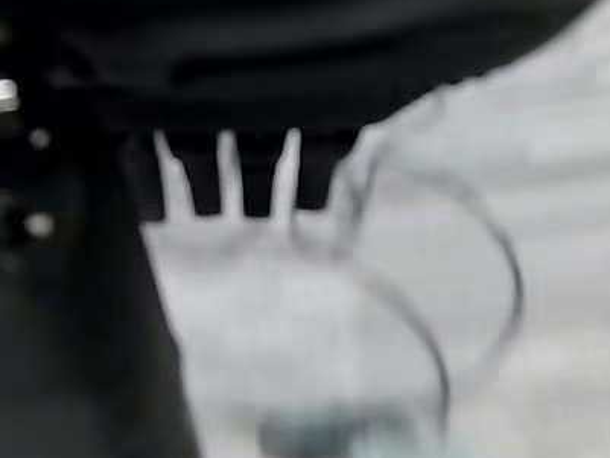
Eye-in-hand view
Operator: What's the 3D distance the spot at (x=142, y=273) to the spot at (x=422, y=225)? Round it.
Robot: 67 centimetres
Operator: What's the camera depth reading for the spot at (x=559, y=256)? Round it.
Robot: 71 centimetres
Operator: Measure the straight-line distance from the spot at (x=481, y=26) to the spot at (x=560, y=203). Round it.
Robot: 75 centimetres
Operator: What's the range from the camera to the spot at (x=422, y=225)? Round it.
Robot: 70 centimetres
